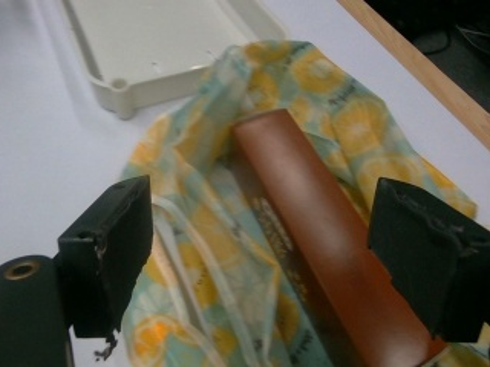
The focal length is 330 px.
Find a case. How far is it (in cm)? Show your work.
Position in the image: (310, 230)
Edges: (285, 273), (363, 221)
Apparent size = sqrt((363 - 285)**2 + (273 - 221)**2) = 94 px
Actual size ~ 6.4 cm
Distance = focal length * actual size / apparent size = 330 * 6.4 / 94 = 22.5 cm
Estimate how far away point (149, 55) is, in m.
0.356
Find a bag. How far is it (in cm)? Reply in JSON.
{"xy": [202, 222], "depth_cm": 23.5}
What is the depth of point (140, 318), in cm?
21.5
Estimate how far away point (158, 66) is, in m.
0.349
